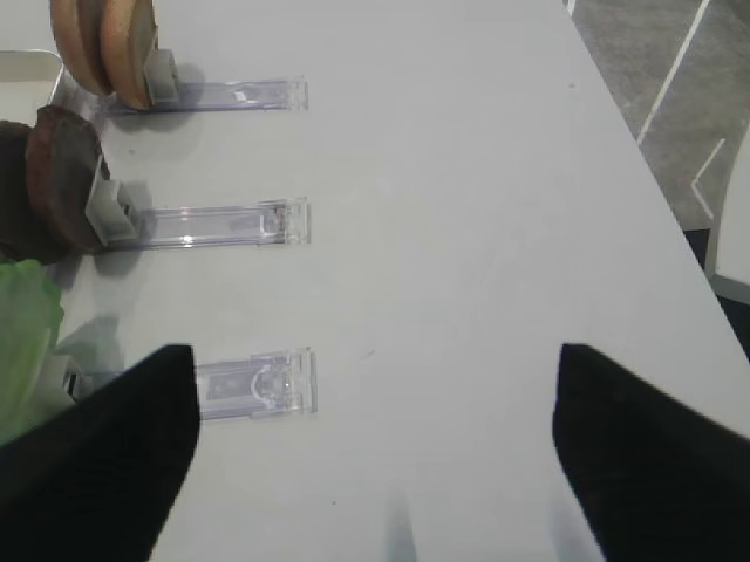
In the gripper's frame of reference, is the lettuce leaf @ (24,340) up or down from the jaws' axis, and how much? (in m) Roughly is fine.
down by 0.07 m
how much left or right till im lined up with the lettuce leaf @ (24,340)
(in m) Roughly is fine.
left by 0.17 m
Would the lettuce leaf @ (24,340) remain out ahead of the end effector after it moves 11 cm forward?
yes
